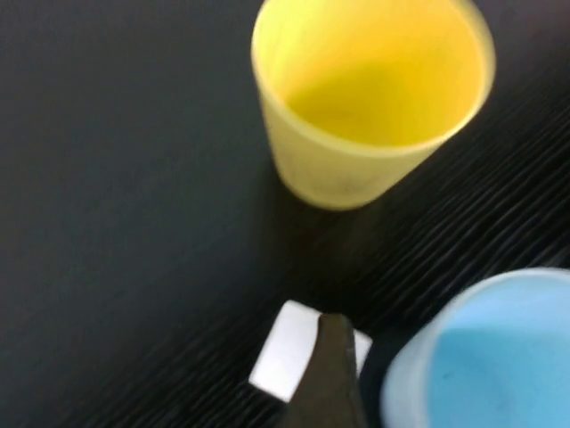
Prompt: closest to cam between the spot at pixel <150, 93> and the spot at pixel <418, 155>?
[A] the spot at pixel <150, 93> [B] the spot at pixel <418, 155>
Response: [B] the spot at pixel <418, 155>

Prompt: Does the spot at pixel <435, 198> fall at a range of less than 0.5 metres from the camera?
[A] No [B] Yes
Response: [B] Yes

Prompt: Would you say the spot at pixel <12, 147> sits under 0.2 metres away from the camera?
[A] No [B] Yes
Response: [A] No

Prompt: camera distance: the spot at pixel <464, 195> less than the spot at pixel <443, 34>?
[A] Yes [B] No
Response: [B] No

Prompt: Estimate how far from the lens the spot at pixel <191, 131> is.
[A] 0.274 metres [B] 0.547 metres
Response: [A] 0.274 metres

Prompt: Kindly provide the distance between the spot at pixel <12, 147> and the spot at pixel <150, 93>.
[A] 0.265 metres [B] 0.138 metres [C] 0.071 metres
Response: [C] 0.071 metres

